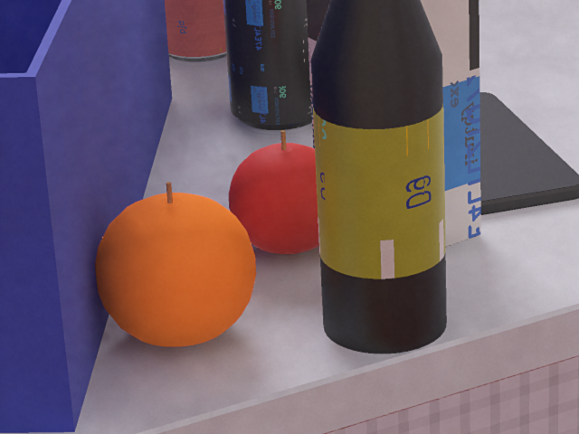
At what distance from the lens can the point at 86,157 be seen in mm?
921

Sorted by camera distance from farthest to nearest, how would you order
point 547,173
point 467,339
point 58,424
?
point 547,173, point 467,339, point 58,424

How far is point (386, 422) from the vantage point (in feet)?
6.555

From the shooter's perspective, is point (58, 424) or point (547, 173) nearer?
point (58, 424)

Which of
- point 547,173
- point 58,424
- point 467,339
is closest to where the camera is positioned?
point 58,424

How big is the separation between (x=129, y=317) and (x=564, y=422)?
1262mm

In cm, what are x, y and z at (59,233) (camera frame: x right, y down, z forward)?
(-10.0, 0.7, 85.0)

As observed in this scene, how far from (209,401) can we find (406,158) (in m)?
0.142

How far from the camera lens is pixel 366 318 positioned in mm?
921

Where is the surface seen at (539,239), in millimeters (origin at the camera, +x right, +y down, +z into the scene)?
(131, 12, 1031)

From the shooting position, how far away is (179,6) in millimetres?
1276

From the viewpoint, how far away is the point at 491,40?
1.304 m

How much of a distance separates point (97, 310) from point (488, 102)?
1.117 ft

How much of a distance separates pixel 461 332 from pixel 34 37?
1.324 ft

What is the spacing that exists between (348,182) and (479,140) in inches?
5.57

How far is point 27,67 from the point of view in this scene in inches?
48.40

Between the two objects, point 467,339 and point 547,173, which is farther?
point 547,173

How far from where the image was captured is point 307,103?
1.173 m

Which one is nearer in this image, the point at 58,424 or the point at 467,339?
the point at 58,424

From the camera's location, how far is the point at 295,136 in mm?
1171

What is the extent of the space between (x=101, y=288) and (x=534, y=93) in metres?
0.392

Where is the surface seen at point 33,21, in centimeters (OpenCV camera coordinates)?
(-15.9, -12.1, 121.6)

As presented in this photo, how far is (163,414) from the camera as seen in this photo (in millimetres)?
887
